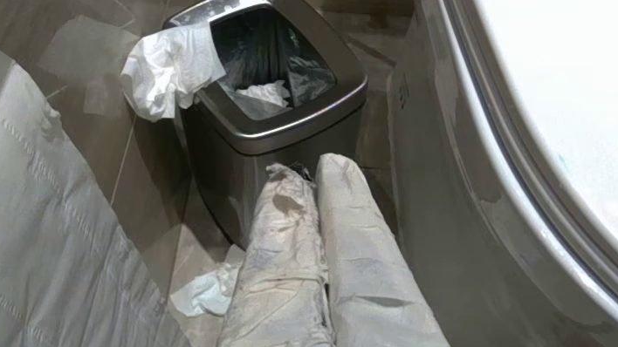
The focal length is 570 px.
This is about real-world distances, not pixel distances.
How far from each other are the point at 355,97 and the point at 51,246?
1.438 feet

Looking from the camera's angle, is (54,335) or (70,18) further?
(70,18)

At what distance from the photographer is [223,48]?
731mm

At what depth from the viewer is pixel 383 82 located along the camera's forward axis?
1.048 metres

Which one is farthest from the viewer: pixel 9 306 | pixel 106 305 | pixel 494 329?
pixel 494 329

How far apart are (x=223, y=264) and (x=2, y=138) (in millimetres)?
641

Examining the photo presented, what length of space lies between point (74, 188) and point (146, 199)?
45.0 centimetres

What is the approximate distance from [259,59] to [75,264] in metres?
0.570

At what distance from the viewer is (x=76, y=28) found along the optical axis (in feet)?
1.488

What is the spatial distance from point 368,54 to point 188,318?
23.39 inches

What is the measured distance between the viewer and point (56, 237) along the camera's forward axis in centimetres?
22.2

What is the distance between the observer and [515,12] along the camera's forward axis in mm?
453

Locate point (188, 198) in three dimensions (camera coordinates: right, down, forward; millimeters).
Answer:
(-188, 39, 874)

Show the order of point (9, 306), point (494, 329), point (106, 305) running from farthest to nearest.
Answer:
point (494, 329) → point (106, 305) → point (9, 306)

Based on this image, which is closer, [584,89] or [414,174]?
[584,89]

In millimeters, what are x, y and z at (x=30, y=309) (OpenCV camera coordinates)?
(-105, 51, 203)

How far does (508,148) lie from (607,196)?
7.4 cm

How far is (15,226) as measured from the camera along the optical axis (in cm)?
19.2

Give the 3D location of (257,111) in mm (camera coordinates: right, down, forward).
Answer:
(-59, -71, 652)

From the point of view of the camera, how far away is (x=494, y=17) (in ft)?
1.473

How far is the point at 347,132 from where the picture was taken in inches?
25.77

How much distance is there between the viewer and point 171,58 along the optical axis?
615mm

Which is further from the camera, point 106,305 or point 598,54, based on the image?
point 598,54
